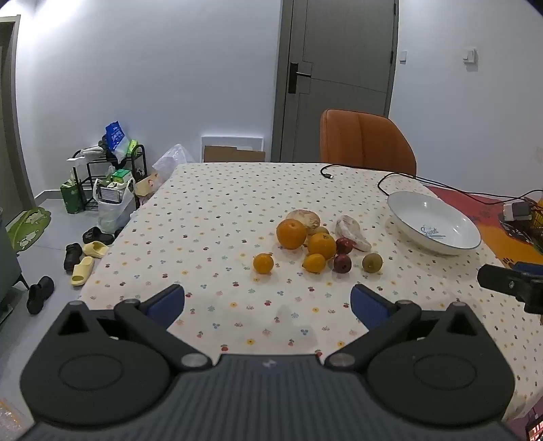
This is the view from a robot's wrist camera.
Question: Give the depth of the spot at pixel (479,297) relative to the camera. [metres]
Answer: Approximately 0.268 m.

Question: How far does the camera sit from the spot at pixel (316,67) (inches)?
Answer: Approximately 58.3 in.

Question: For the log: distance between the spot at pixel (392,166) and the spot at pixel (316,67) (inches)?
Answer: Approximately 42.6 in.

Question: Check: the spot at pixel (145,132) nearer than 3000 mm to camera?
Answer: Yes.

